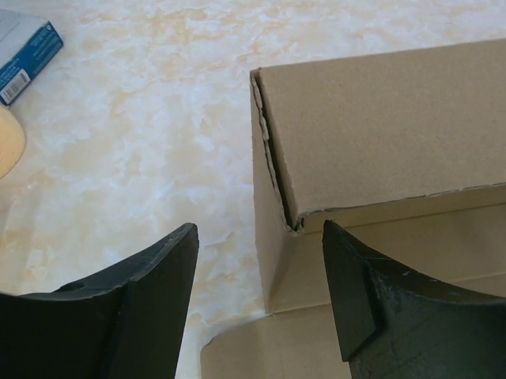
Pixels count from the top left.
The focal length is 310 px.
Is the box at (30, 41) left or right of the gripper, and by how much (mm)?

left: 251 millimeters

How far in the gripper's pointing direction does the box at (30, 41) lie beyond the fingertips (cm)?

25.6 centimeters

